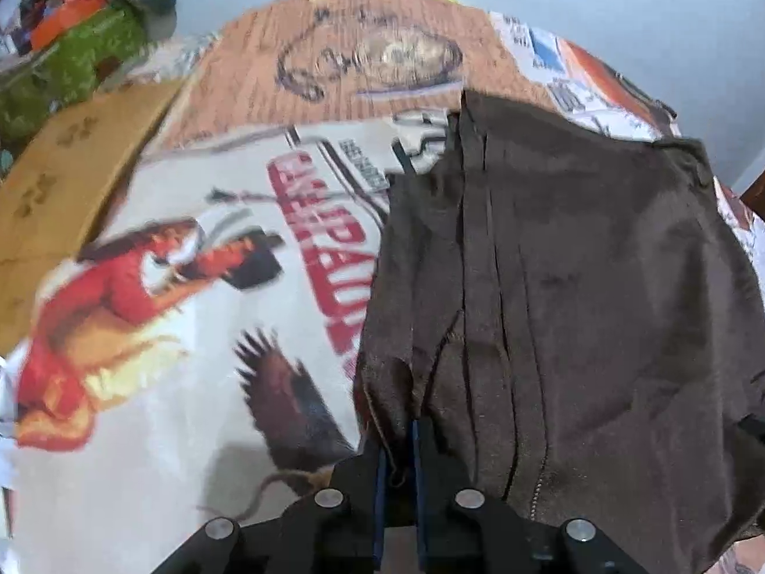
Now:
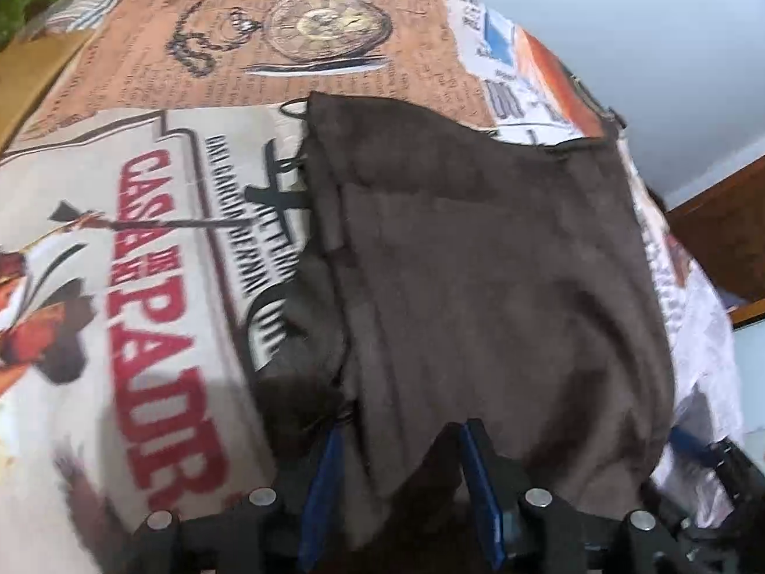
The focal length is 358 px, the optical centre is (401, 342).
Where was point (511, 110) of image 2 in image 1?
[574, 105]
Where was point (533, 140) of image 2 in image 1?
[598, 126]
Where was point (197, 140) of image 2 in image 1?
[330, 143]
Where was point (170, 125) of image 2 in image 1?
[300, 135]
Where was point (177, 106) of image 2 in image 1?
[301, 122]
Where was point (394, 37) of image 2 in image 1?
[465, 59]
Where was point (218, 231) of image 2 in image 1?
[372, 196]
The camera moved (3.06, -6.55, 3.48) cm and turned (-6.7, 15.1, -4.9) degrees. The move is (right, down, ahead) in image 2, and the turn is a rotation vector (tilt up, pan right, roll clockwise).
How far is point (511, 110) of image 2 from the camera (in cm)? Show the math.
In image 1: (574, 105)
Lens distortion: too large to triangulate
Depth ≈ 26.9 cm
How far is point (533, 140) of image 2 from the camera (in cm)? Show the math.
In image 1: (598, 126)
Lens distortion: too large to triangulate
Depth ≈ 26.0 cm
